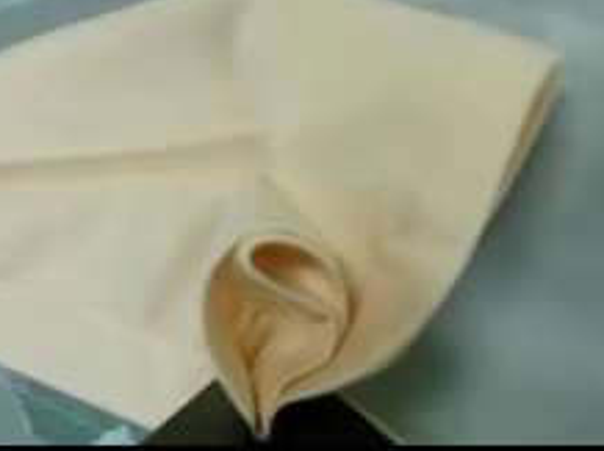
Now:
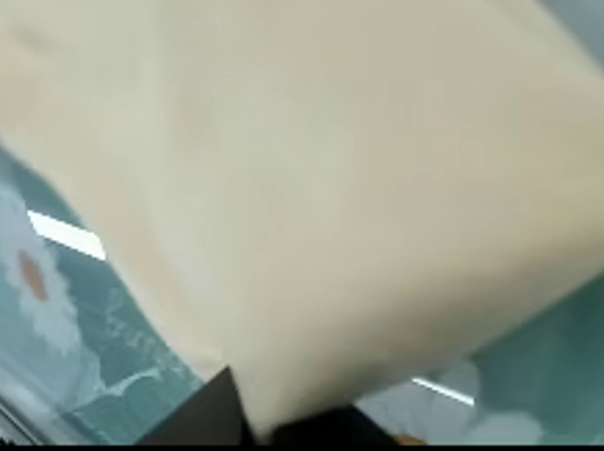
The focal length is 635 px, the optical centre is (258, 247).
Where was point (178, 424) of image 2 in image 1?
on the gripper
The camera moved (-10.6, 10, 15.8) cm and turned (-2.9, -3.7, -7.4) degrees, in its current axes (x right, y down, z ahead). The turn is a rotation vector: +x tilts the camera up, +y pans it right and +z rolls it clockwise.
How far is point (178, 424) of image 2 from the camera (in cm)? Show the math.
In image 1: it moves with the camera, so can't triangulate
Estimated depth ≈ 13.9 cm
